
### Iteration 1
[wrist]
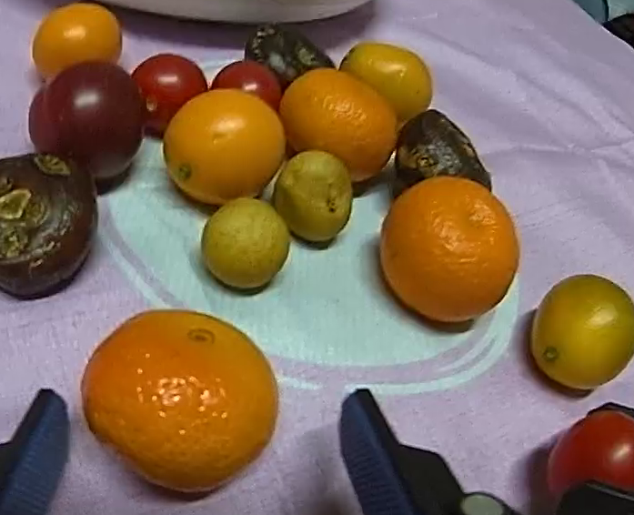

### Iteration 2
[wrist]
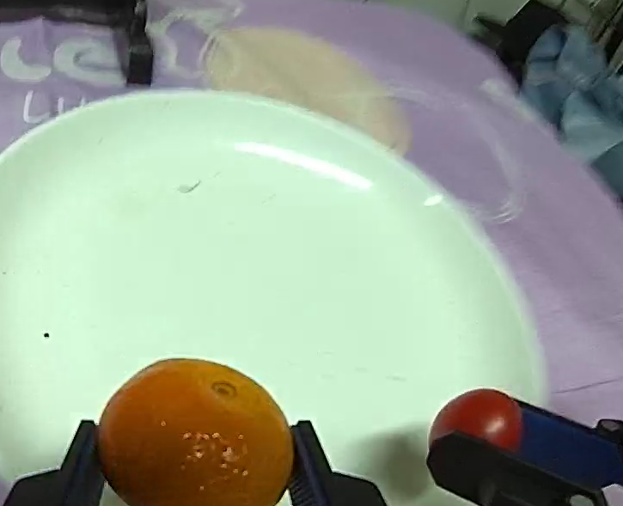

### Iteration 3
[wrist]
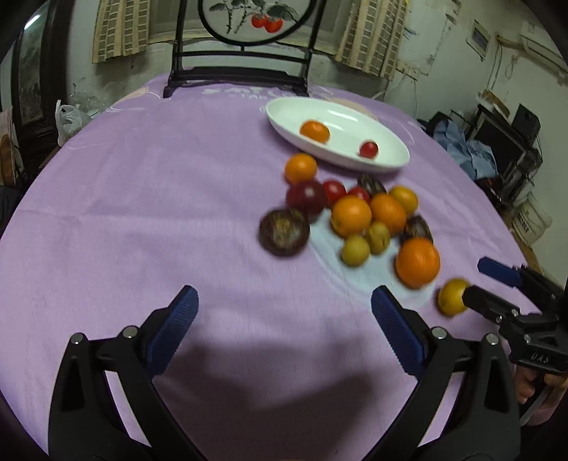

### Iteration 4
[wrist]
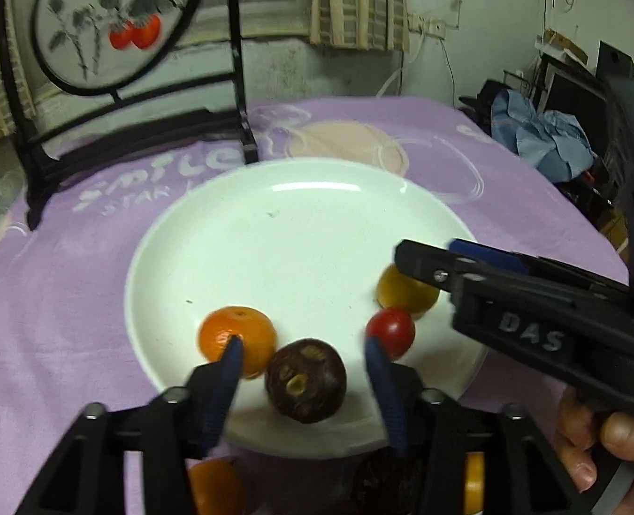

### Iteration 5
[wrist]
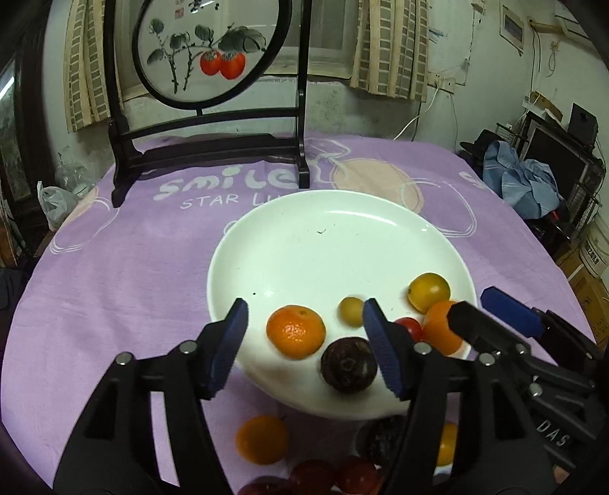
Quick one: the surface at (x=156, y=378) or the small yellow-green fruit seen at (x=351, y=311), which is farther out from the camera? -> the small yellow-green fruit seen at (x=351, y=311)
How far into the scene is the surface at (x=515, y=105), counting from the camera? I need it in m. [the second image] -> 0.527 metres
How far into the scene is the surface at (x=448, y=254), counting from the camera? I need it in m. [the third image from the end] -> 0.216 metres
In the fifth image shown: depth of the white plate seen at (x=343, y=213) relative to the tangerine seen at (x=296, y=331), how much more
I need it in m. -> 0.139 metres
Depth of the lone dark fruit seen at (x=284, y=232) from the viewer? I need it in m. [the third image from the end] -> 0.169 metres
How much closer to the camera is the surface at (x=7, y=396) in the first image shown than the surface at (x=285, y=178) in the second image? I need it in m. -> 0.168 metres
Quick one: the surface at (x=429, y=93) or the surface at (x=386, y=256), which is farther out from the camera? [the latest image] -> the surface at (x=429, y=93)
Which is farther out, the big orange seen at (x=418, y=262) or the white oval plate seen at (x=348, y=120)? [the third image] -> the white oval plate
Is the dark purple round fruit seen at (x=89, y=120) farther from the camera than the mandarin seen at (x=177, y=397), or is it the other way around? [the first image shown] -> the dark purple round fruit
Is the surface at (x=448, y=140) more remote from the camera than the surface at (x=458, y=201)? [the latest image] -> yep
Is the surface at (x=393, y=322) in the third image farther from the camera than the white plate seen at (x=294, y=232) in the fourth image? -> nope
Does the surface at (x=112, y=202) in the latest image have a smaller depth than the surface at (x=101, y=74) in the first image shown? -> nope
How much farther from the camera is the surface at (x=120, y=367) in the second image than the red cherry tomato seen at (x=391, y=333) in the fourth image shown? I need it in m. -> 0.033 metres
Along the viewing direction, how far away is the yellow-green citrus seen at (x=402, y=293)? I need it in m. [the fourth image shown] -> 0.167 metres
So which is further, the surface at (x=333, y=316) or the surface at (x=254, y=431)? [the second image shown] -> the surface at (x=333, y=316)
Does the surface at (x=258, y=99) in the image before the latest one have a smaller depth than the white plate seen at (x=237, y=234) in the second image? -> nope
